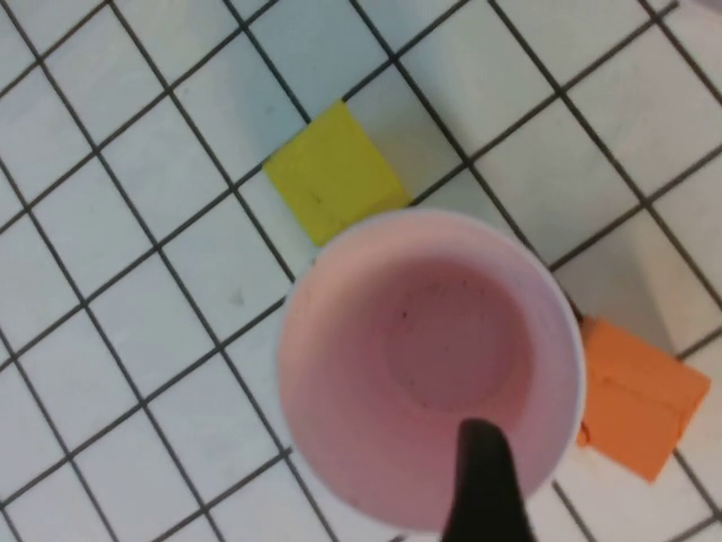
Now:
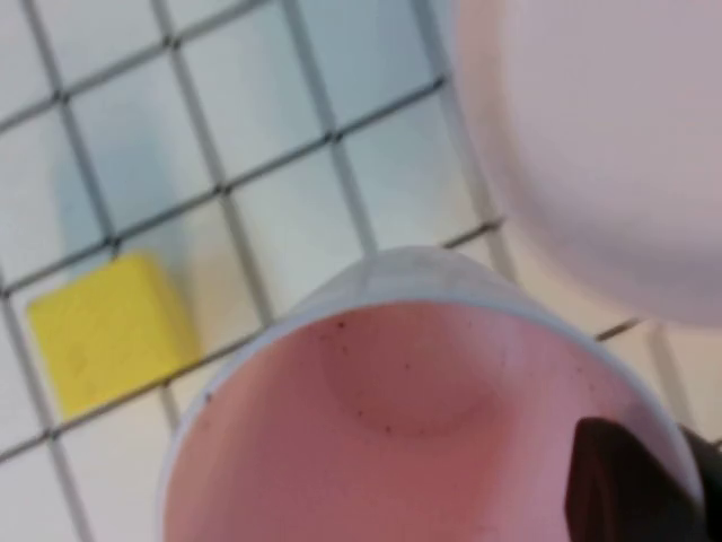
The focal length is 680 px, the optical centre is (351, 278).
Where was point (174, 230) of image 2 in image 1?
[369, 89]
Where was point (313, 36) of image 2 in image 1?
out of view
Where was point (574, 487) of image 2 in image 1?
on the gripper
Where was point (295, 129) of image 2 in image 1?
out of view
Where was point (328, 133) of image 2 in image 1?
out of view
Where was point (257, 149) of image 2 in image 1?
out of view
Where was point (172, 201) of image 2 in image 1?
[362, 63]
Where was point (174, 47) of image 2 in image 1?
out of view
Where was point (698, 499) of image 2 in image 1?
on the gripper
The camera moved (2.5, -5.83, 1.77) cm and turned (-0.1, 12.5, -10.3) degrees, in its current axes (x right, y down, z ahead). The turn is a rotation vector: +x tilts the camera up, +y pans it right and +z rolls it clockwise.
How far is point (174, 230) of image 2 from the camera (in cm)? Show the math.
Match in image 1: (369, 89)
Lens distortion: small
Corrected for the turn = (369, 89) rotated by (0.1, -12.5, 10.3) degrees = (254, 78)
Disparity in y = 78 - 230 = -152 px
Pixels from centre = 78 - 278 = -200 px
Depth = (focal length · move down - pixels from centre · move ahead) / disparity = (680 · (-5.83) - (-200) · 1.77) / (-152) = (-3964.4 - (-354)) / (-152) = -3610.4 / (-152) = 23.8 cm
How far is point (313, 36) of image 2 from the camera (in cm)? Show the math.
Match in image 1: out of view, so can't triangulate
Estimated depth ≈ 23.6 cm
